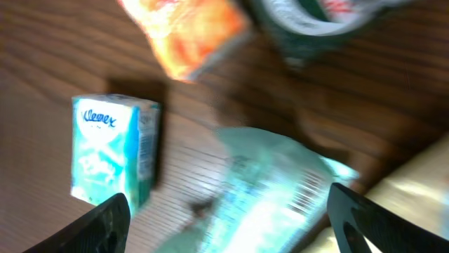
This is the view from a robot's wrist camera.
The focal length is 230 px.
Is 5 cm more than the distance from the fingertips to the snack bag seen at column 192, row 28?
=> no
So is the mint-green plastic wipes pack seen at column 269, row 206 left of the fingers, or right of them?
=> The mint-green plastic wipes pack seen at column 269, row 206? right.
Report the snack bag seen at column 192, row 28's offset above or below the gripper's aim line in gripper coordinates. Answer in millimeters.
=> It's 68 mm up.
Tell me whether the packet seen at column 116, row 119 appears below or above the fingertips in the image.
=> The packet seen at column 116, row 119 appears above the fingertips in the image.
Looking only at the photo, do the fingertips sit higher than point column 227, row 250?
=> Yes.
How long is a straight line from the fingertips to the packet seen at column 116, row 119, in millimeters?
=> I'd put it at 87 mm.
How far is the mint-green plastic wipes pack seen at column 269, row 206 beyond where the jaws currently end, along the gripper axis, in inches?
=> Approximately 0.7 in.
